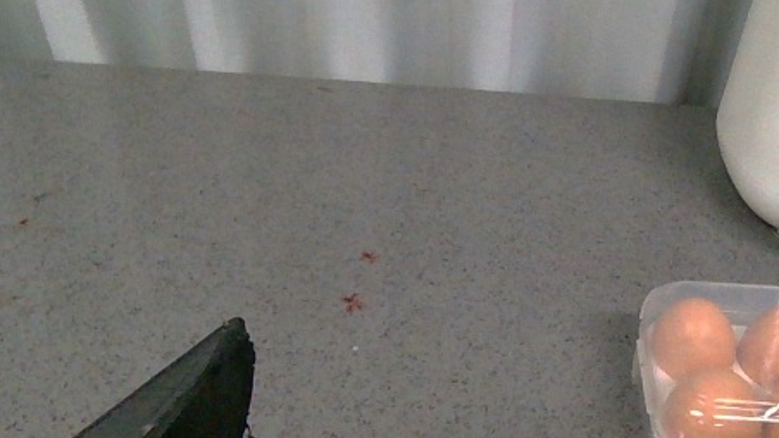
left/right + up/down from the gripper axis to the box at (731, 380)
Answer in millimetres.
108 to the right, 153 down

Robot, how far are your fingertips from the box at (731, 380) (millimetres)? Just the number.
238

